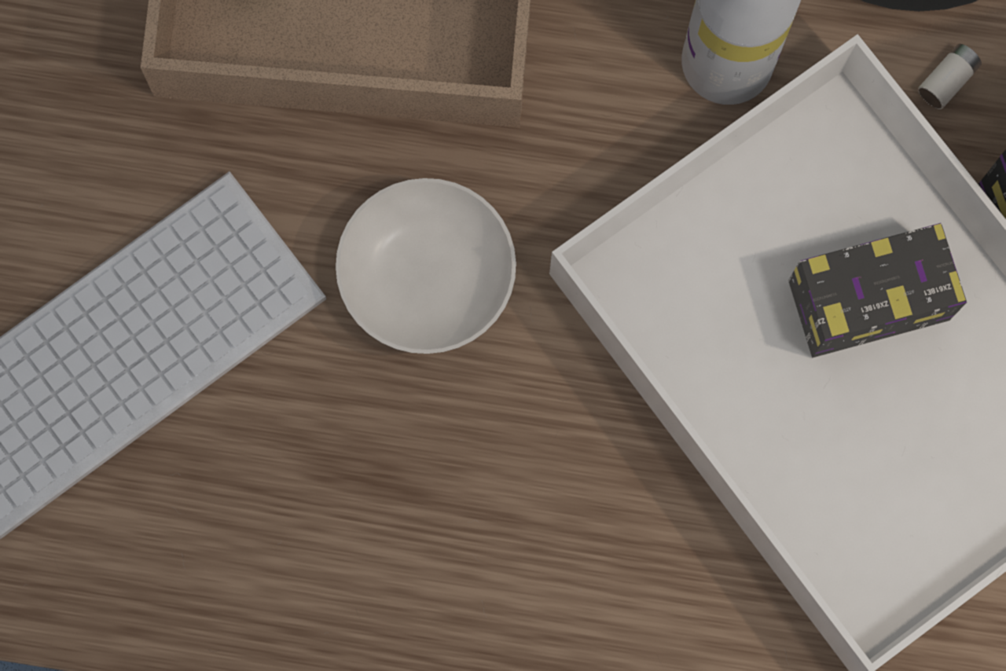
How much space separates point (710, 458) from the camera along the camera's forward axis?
1736 mm

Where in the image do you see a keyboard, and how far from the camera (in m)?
(140,341), 1.811 m

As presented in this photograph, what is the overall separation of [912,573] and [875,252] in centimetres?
25.4

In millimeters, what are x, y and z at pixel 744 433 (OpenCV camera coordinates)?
(192, 78, 1813)

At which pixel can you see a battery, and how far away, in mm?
(949, 76), 1850 mm

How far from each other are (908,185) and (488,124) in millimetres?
344

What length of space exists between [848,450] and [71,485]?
0.614 metres

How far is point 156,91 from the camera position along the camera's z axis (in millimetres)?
1854

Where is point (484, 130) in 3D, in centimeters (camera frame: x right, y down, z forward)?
(-1.5, -16.8, 186.5)

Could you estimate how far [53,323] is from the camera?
5.948ft

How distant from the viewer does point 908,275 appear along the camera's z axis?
1768 mm

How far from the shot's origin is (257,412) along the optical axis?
71.53 inches

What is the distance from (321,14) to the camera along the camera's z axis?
1881 mm

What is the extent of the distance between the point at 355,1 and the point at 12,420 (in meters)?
0.441

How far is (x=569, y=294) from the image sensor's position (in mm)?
1819

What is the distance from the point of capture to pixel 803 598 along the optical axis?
5.756ft
